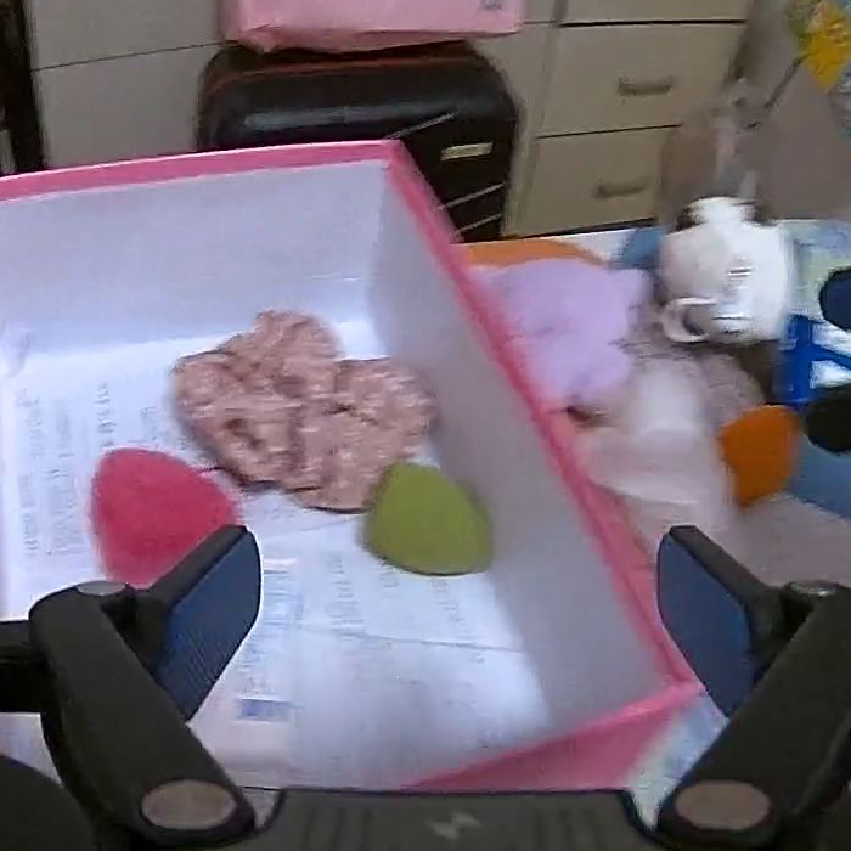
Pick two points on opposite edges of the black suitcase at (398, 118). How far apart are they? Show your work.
Real span: about 36.0 cm
Edges: (217, 56), (513, 157)
Apparent span = sqrt((513 - 217)^2 + (157 - 56)^2) = 313 px
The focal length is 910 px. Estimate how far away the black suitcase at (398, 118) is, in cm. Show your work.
Distance from the camera = focal length * real span / apparent span = 910 * 36.0 / 313 = 104.7 cm
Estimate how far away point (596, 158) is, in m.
1.403
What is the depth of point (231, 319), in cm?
44.6
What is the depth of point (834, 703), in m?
0.077
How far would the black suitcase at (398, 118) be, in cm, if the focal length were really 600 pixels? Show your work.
Distance from the camera = focal length * real span / apparent span = 600 * 36.0 / 313 = 69.0 cm
